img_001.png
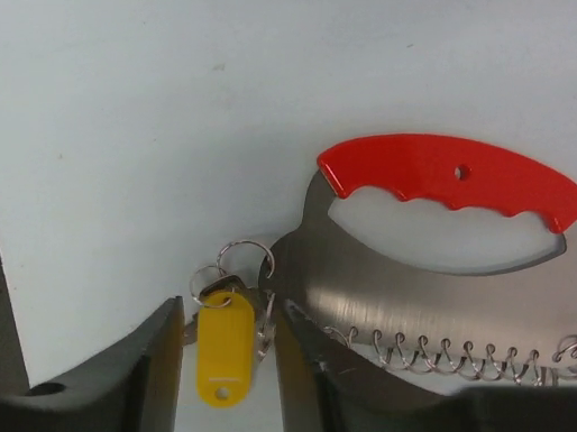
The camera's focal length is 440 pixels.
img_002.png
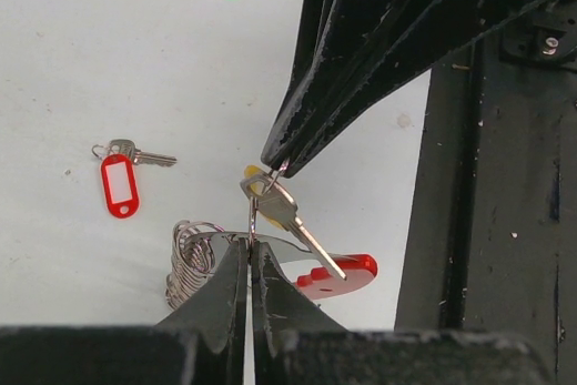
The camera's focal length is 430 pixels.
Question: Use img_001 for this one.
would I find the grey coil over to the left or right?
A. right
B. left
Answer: A

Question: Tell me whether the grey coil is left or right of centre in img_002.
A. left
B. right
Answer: A

